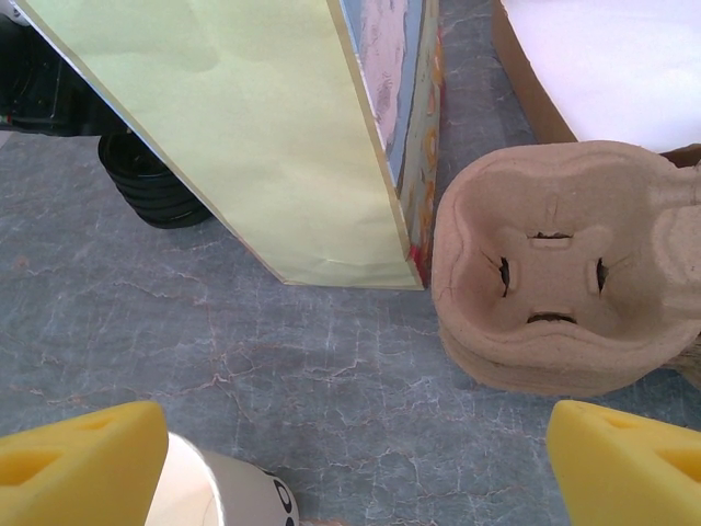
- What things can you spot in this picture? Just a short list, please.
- Cardboard cup carrier, tall pale-yellow panel, white cup, black ribbed object, open box
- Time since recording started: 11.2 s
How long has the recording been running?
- 11.2 seconds
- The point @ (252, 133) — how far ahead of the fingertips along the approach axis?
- Roughly 120 mm ahead of the tips.
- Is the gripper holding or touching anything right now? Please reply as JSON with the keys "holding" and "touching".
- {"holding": null, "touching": null}
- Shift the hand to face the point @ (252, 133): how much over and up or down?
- You'd go 44 mm to the left and 41 mm up.
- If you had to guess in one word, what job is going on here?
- Sorting
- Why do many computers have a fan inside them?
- The fan moves air over hot parts such as the processor to keep them from overheating.
